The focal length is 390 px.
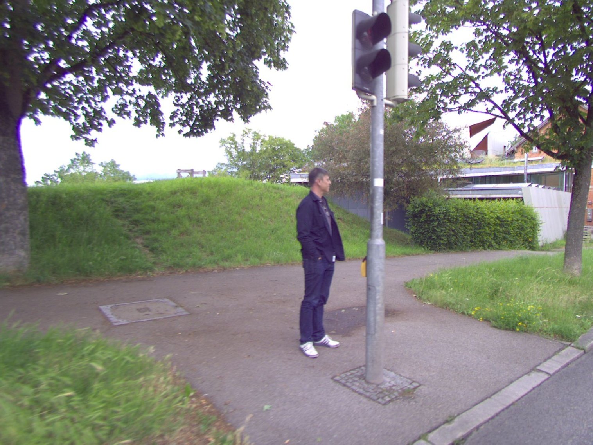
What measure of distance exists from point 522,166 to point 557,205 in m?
7.56

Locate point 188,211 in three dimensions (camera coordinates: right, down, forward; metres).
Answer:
(-3.00, -0.28, 11.06)

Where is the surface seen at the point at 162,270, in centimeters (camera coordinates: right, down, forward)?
(-261, 90, 779)

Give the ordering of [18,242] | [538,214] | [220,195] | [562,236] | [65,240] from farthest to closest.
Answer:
[562,236] → [538,214] → [220,195] → [65,240] → [18,242]

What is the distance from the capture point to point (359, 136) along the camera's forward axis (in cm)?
1409

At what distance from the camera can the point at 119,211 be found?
33.8 feet

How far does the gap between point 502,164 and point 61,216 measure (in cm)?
2963

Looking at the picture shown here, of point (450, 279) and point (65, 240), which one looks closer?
point (450, 279)

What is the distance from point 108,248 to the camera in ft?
26.4

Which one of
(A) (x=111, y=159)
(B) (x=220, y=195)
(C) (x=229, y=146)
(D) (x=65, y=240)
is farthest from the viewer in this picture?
(A) (x=111, y=159)

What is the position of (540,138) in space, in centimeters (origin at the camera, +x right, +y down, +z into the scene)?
(575, -191, 877)

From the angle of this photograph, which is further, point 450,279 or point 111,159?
point 111,159

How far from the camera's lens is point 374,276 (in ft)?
25.9

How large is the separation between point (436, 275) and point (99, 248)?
6588mm

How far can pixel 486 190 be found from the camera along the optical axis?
2096 cm

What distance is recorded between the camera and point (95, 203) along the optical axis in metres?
10.1

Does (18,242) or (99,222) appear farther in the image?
(99,222)

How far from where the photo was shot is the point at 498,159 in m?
31.6

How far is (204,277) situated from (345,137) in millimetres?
10717

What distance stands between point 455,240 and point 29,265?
41.3 feet

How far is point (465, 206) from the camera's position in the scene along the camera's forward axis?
46.7 ft

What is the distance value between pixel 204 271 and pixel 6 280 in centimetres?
311

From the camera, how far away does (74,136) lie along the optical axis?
1020cm
